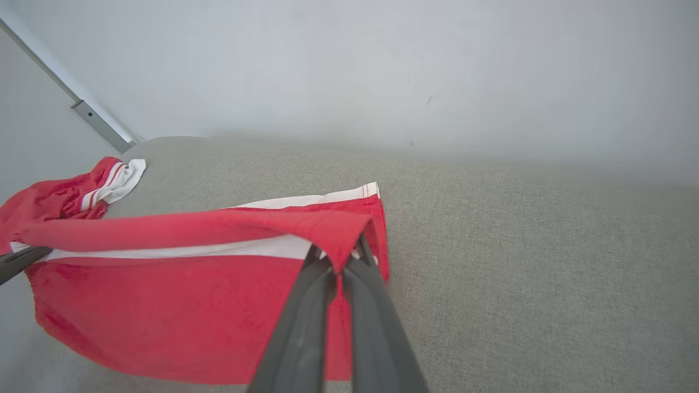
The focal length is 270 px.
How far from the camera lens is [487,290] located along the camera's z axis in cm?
22.3

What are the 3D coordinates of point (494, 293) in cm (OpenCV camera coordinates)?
(12.2, 8.2, 22.0)

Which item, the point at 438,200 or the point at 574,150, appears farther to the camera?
the point at 574,150

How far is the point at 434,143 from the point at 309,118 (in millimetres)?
254

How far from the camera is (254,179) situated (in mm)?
380

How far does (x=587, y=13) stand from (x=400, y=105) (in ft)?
0.812

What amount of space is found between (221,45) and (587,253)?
615 millimetres

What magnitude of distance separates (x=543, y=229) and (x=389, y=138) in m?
0.312

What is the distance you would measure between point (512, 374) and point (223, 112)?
70.4 cm

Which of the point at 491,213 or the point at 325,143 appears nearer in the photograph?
the point at 491,213

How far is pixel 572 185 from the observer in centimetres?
28.0

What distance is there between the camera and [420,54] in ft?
1.215

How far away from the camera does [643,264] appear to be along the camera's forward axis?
0.699 feet

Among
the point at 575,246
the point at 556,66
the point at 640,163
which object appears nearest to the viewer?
the point at 575,246

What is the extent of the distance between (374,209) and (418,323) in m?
0.119

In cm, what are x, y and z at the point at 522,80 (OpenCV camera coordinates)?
(22.8, -15.0, 34.3)

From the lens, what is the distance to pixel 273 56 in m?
0.467

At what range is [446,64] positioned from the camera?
36.6 cm

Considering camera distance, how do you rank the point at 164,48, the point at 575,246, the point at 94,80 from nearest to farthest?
the point at 575,246 → the point at 164,48 → the point at 94,80

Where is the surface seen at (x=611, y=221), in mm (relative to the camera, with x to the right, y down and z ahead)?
(250, 25, 244)

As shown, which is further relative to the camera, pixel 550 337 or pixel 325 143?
pixel 325 143

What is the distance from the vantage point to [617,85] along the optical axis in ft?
0.993

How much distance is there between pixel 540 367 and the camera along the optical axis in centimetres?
18.4
